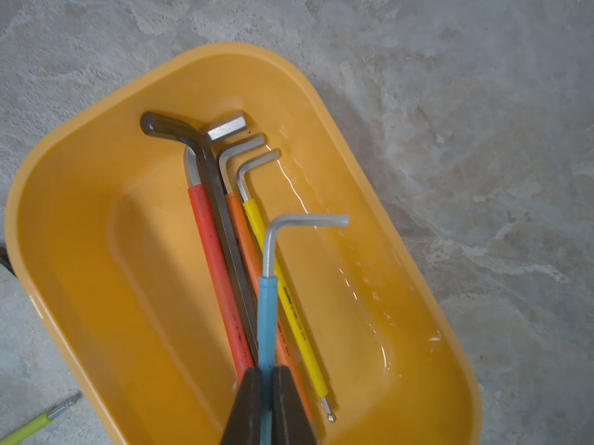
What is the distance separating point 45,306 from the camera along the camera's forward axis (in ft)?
0.337

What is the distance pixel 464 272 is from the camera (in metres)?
0.218

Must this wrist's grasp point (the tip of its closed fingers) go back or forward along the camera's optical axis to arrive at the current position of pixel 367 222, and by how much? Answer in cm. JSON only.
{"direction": "forward", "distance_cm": 5.0}

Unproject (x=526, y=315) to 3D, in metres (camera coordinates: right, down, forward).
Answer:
(0.184, 0.071, 0.225)

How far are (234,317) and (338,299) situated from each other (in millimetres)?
78

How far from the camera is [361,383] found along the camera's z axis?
0.189 metres

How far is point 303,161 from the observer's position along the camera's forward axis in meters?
0.172

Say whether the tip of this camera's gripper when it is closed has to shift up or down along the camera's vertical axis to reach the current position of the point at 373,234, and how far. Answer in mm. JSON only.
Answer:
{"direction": "up", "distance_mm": 48}

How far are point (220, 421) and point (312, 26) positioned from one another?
0.957 ft

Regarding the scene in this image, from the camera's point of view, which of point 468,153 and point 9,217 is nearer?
point 9,217

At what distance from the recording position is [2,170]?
0.523 ft

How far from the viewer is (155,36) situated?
18.7 centimetres

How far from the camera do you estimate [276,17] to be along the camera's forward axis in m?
0.205

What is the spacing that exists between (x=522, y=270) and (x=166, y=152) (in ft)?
0.961

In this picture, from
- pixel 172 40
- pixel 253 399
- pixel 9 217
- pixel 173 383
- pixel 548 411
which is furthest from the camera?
pixel 548 411

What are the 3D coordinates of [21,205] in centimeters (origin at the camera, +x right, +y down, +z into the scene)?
(-13.1, -0.8, 10.4)

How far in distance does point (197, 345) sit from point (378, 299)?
0.133 metres

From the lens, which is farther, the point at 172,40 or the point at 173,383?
the point at 172,40

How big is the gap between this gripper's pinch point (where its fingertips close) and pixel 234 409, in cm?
2.8

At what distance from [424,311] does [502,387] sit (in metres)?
0.146

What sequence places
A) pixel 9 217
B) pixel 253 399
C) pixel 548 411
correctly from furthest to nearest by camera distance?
1. pixel 548 411
2. pixel 9 217
3. pixel 253 399

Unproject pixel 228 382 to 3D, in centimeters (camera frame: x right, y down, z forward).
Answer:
(-5.0, 10.9, 17.4)

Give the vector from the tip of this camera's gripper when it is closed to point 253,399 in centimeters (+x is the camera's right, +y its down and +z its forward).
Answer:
(-0.2, -0.7, -2.3)

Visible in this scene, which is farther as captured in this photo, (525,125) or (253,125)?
(525,125)

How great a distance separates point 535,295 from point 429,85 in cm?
18.3

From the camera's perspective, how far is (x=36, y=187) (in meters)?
0.109

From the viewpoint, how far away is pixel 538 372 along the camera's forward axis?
22.3 centimetres
